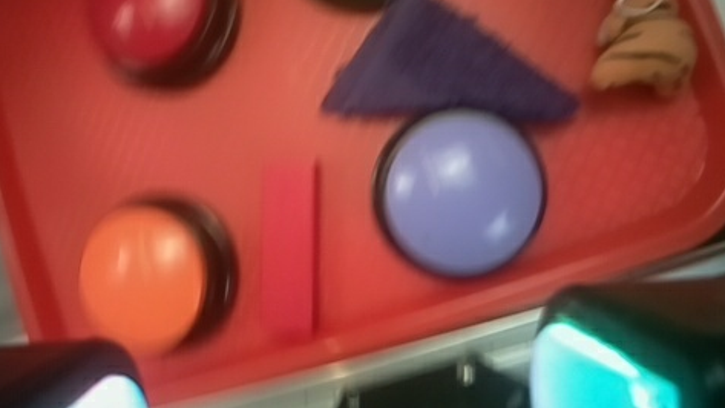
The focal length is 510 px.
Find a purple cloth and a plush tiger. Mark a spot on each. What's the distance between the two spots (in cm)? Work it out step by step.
Purple cloth: at (449, 69), depth ~ 25.0 cm
Plush tiger: at (642, 51), depth ~ 21.3 cm
Gap across the image ~ 7.7 cm
Depth gap = 25.0 - 21.3 = 3.7 cm
Straight-line distance = sqrt(gap across the image**2 + depth gap**2) = sqrt(7.7**2 + 3.7**2) = 8.5 cm
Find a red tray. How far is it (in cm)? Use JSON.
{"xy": [59, 167], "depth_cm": 30.2}
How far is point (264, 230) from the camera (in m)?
0.271
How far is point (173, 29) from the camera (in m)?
0.261
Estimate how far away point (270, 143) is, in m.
0.280
